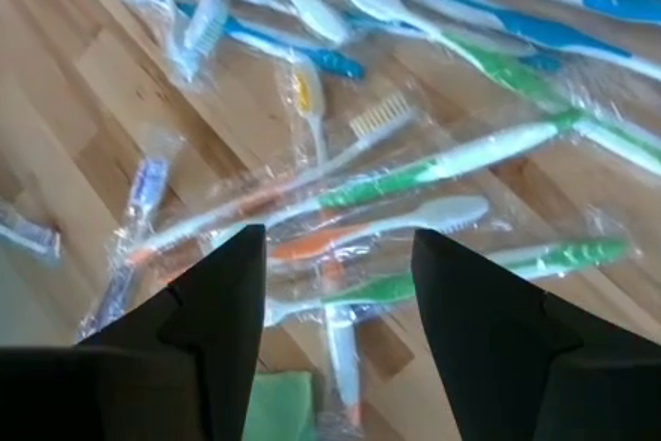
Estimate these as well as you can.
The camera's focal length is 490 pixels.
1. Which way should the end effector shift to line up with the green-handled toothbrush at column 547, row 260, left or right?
I'd say right.
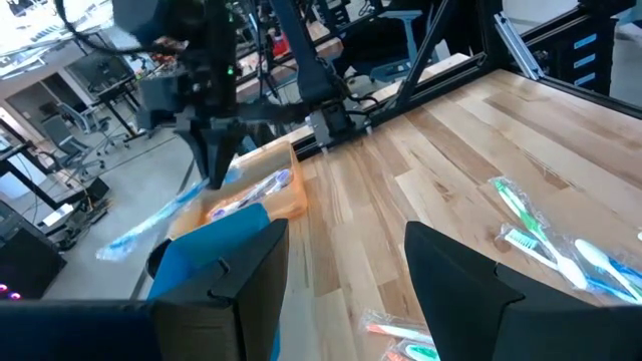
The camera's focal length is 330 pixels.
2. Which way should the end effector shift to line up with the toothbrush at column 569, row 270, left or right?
I'd say right.
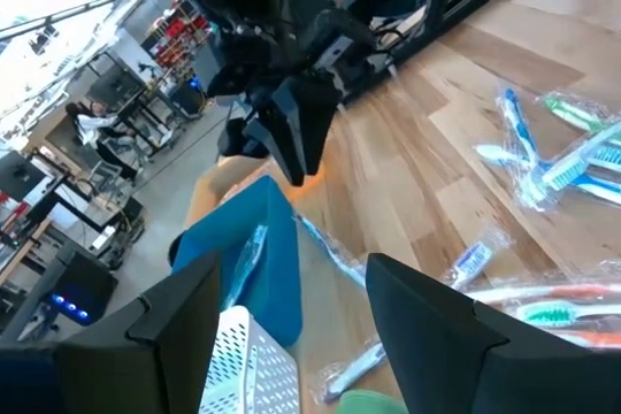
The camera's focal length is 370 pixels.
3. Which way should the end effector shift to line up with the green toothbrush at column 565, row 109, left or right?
I'd say right.
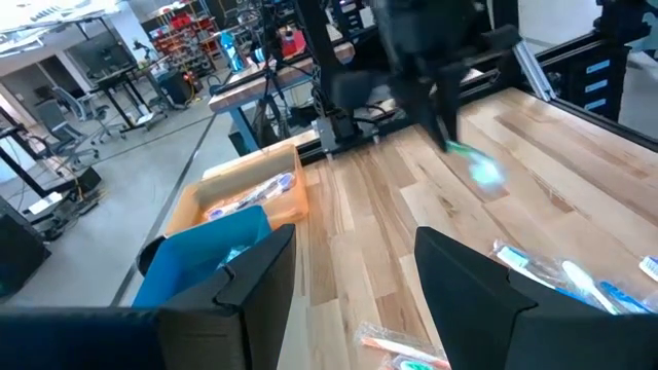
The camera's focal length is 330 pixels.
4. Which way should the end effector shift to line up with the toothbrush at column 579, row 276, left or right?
I'd say right.
